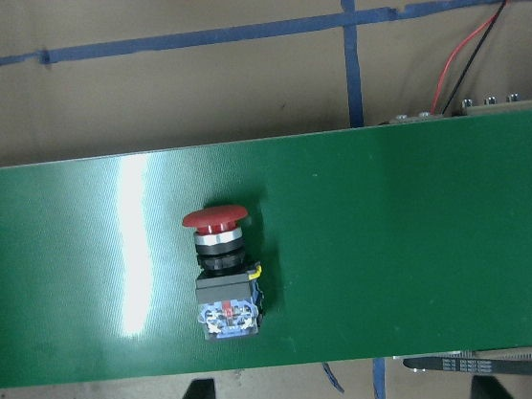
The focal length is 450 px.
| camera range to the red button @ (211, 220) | 10 in. |
